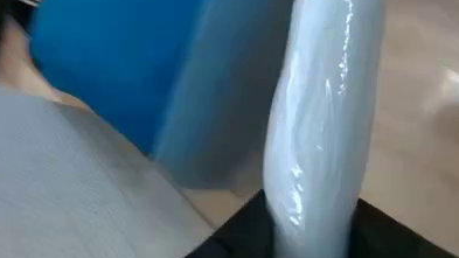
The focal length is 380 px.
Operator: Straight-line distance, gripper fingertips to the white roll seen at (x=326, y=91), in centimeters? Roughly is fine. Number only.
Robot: 4
